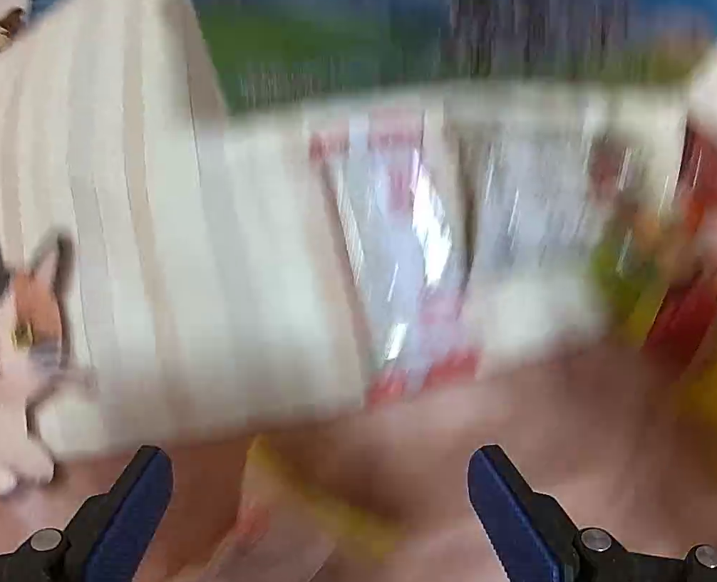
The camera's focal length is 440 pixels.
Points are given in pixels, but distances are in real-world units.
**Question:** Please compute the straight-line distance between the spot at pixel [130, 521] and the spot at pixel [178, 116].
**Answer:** 195 millimeters

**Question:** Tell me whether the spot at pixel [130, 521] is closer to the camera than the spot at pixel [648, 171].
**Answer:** yes

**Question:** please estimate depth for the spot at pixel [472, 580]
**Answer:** 189 millimeters

